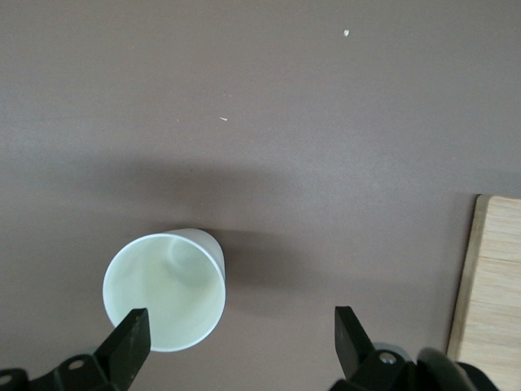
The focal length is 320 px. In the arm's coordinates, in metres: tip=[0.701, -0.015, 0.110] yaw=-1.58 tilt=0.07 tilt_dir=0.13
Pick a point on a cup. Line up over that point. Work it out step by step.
Cup: at (166, 290)
Where the gripper would land: (250, 259)
Error right in the picture ≈ -0.066 m
Error up in the picture ≈ -0.019 m
Picture right, in the arm's axes = (cos(yaw), sin(yaw)) = (cos(-1.58), sin(-1.58)) = (-0.009, -1.000)
Picture up, in the arm's axes = (-sin(yaw), cos(yaw)) = (1.000, -0.009)
Move = error right · picture right + error up · picture up = -0.066 · (-0.009, -1.000) + (-0.019) · (1.000, -0.009) = (-0.018, 0.066) m
New position = tip + move = (0.701, -0.015) + (-0.018, 0.066) = (0.683, 0.051) m
Distance to move = √((-0.018)² + 0.066²) = 0.068 m
Already lined up (within 0.02 m)? 0.068 ≥ 0.02, so no
